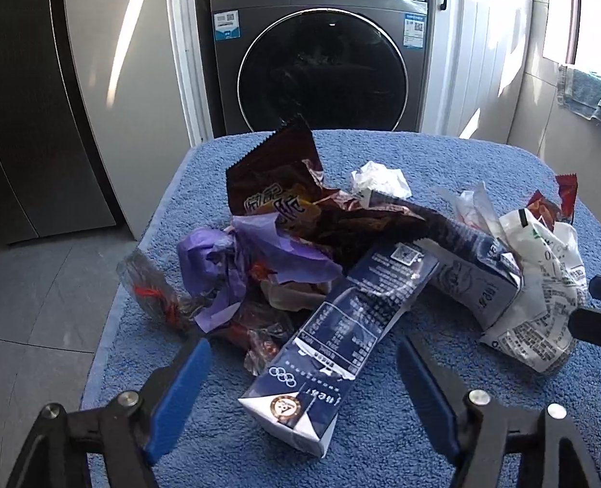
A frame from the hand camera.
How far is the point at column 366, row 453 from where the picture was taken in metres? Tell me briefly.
Roughly 0.125 m.
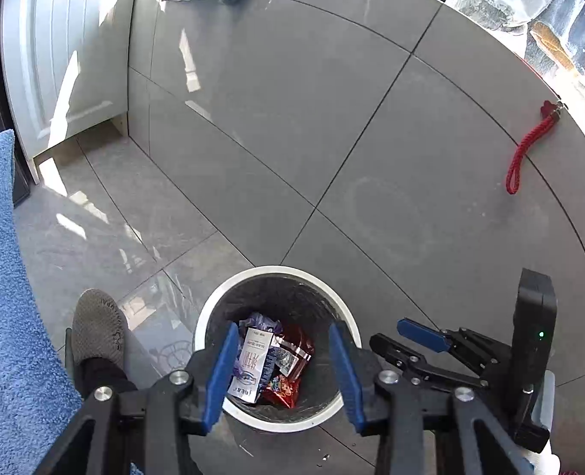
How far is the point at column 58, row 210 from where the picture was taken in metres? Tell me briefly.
Roughly 0.568 m.
